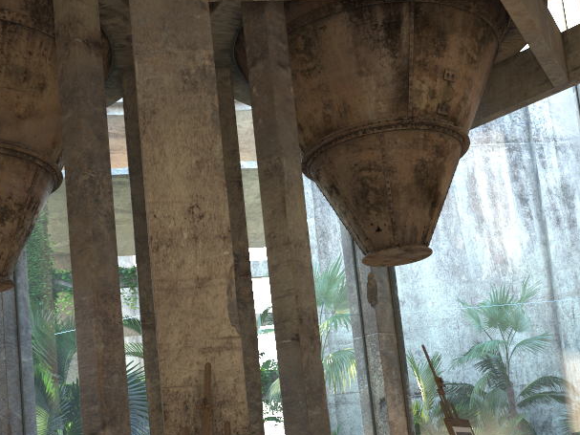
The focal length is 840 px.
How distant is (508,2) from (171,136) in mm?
4061

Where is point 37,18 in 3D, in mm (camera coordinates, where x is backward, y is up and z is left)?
(-8924, 1963, 2539)

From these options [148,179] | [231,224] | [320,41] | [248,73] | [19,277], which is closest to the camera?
[148,179]

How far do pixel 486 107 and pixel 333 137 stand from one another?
9.82 ft

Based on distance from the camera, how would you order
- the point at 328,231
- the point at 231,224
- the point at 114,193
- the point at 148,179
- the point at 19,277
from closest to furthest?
the point at 148,179 < the point at 231,224 < the point at 19,277 < the point at 114,193 < the point at 328,231

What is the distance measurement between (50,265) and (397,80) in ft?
127

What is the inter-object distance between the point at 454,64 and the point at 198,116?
3.78 metres

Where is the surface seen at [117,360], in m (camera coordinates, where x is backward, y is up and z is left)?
(-7.61, -1.30, 1.59)

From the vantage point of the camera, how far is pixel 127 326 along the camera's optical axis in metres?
46.1

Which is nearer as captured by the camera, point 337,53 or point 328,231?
point 337,53

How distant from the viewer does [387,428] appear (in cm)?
1162

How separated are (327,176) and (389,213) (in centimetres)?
87

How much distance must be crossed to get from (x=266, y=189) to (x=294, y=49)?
1.96 metres

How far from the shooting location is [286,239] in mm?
8075

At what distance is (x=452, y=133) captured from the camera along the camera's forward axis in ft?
31.6

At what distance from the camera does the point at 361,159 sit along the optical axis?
9447mm

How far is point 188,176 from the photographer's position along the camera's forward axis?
21.7 feet

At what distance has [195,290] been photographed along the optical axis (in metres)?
6.33

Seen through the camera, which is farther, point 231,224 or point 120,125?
point 120,125

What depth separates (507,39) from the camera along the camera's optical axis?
10.9 meters

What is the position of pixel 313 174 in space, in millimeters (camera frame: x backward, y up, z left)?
(-10093, 488, -281)

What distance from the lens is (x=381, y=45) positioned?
30.2 ft
